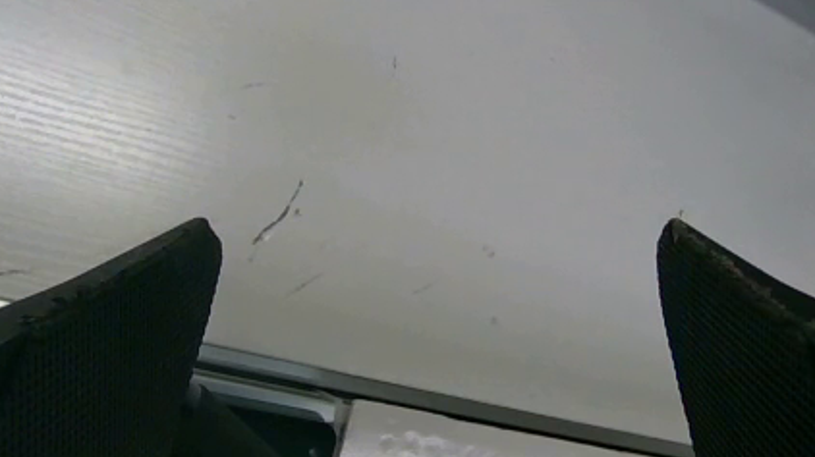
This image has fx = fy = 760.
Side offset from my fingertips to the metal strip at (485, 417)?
1.8 cm right
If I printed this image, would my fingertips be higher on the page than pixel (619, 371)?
yes
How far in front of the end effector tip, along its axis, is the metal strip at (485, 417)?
7.0 cm
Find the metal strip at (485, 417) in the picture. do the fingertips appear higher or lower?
higher
